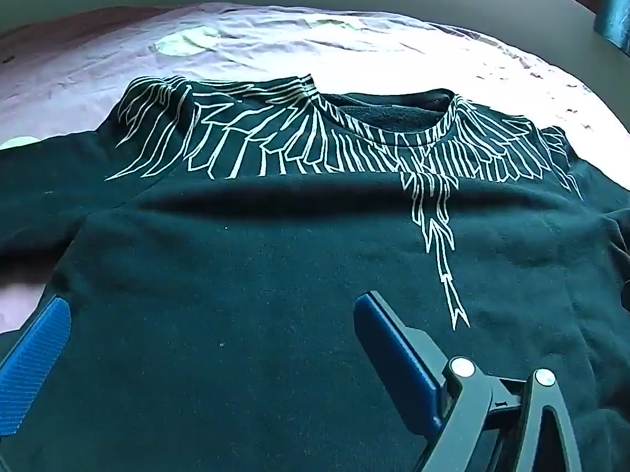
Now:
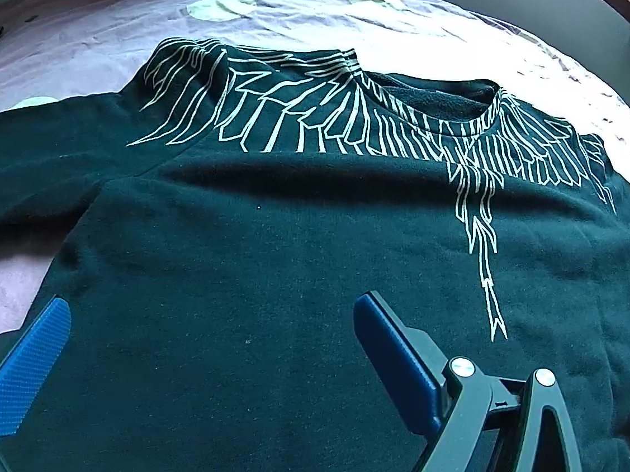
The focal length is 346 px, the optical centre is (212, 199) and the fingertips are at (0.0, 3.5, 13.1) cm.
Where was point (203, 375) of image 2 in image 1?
[184, 377]
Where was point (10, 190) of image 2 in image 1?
[1, 224]
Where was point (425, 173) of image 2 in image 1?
[379, 185]
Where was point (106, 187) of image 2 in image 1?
[88, 219]
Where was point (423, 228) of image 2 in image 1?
[381, 235]
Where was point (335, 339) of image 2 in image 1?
[300, 339]
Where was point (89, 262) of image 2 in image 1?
[78, 286]
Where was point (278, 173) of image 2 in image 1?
[242, 197]
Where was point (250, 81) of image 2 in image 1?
[214, 113]
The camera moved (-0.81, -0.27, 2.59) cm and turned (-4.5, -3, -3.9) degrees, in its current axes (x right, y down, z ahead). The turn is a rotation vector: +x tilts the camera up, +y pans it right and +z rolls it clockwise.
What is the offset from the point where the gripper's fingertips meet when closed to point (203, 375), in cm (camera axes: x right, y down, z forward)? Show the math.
In image 1: (184, 377)
Lens distortion: too large to triangulate
Depth by eye ~ 15.3 cm
Right of the camera ~ -0.4 cm
Down from the camera ~ 8.6 cm
Offset = (right, down, depth) - fingertips = (-0.4, 8.6, 15.3) - (0.0, 3.5, 13.1) = (-0.4, 5.1, 2.2) cm
Is that point where the fingertips would close? no
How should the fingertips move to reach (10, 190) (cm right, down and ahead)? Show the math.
In image 1: (1, 224)
Lens distortion: too large to triangulate
Depth by eye ~ 22.5 cm
Right of the camera ~ -14.9 cm
Down from the camera ~ -0.7 cm
Offset = (right, down, depth) - fingertips = (-14.9, -0.7, 22.5) - (0.0, 3.5, 13.1) = (-14.9, -4.2, 9.4) cm
Is that point where the fingertips would close? no
